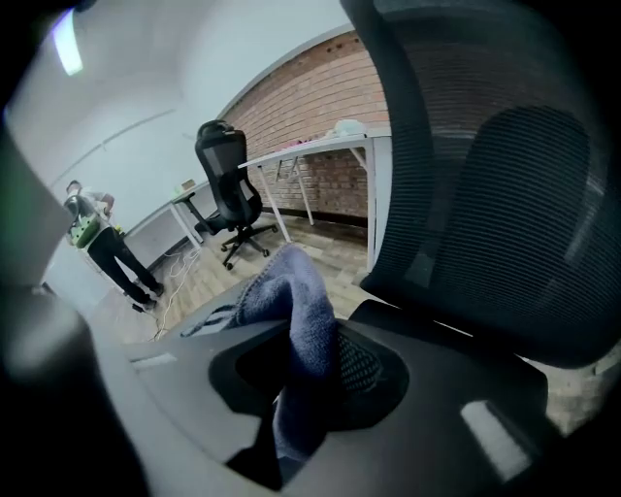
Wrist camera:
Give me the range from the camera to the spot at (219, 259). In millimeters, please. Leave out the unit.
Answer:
1406
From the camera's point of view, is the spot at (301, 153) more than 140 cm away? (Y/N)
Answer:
N
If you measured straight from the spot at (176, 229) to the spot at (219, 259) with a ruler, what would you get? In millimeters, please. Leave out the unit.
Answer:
1438
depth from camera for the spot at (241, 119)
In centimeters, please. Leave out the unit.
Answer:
121.6
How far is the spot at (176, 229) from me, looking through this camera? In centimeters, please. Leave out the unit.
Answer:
190.3
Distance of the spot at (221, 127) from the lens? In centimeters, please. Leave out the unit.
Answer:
72.3
